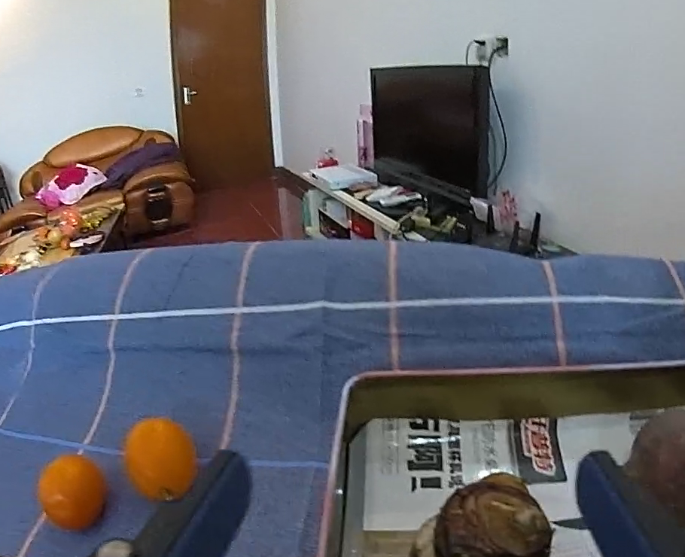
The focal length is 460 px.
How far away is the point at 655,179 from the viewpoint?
3.122 ft

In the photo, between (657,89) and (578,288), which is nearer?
(578,288)

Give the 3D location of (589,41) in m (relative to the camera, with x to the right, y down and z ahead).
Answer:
(0.653, -0.695, 1.036)

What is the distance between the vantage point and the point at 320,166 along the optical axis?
2334 mm

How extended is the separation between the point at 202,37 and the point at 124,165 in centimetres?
144.3

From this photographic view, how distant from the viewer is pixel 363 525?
0.171 meters

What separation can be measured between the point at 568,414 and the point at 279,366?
153mm

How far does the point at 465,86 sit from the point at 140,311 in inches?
53.86

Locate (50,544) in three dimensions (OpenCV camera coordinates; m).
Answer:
(-0.148, 0.119, 0.162)

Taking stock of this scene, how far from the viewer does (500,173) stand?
1518mm

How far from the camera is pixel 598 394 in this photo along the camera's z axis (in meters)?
0.192

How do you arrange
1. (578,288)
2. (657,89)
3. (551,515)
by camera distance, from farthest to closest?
1. (657,89)
2. (578,288)
3. (551,515)

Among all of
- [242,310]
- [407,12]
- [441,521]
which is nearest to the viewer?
[441,521]

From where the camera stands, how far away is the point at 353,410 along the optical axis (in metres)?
0.193

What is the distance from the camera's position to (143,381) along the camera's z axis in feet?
0.837

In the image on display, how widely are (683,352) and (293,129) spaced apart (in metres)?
3.822

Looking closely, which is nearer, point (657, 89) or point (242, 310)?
point (242, 310)

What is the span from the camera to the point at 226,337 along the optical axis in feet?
0.841

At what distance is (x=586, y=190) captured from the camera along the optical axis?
1178 millimetres

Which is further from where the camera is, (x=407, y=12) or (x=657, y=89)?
(x=407, y=12)

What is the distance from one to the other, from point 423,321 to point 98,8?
14.461 feet

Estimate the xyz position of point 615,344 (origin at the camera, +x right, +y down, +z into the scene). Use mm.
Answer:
(147, 33, 216)

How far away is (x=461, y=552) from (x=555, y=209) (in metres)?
1.382
